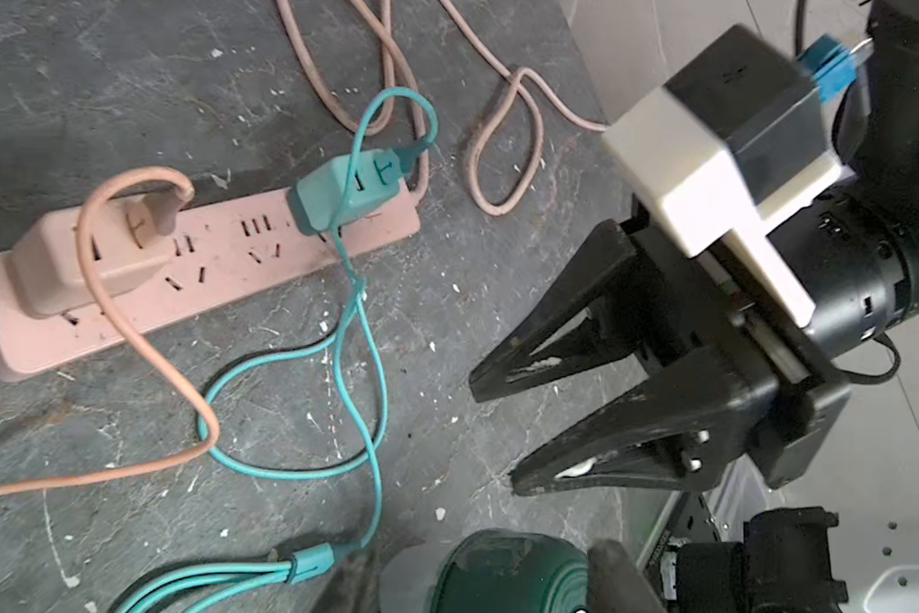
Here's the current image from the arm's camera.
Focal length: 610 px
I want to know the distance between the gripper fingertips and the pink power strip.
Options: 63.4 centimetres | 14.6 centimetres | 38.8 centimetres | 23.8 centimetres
23.8 centimetres
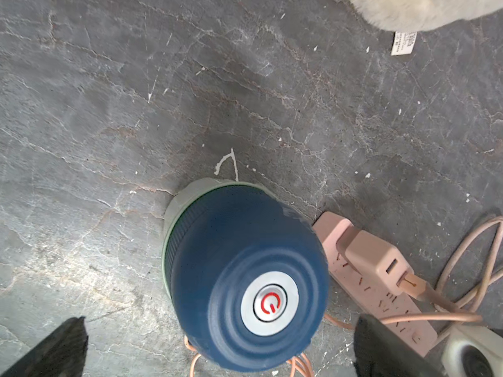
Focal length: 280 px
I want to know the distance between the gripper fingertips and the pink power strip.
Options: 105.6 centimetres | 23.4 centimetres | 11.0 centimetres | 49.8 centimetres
23.4 centimetres
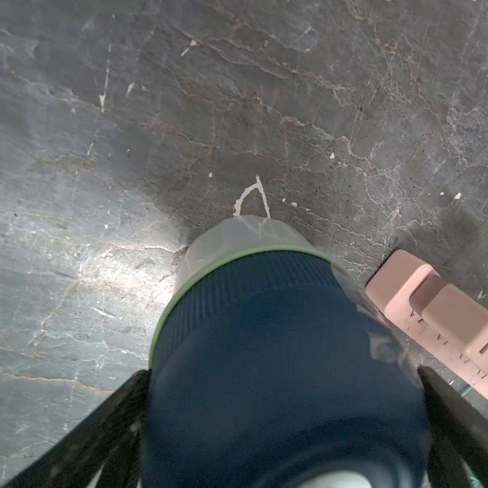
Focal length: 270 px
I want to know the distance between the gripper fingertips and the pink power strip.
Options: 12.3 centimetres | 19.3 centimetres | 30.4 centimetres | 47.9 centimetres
12.3 centimetres
